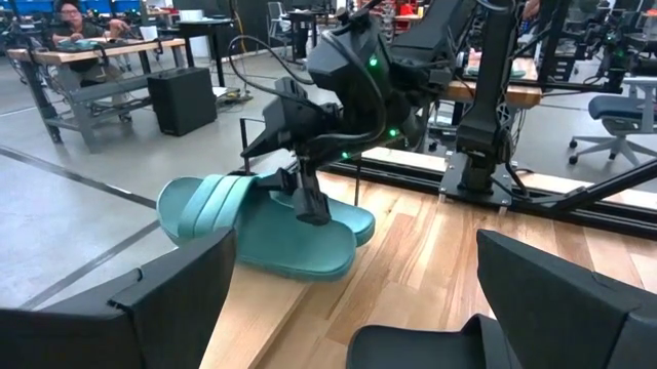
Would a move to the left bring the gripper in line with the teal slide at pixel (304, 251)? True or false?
True
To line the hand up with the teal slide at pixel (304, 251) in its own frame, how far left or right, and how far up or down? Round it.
Left by 4 cm, down by 16 cm
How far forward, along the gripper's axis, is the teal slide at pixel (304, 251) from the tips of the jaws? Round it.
26 cm
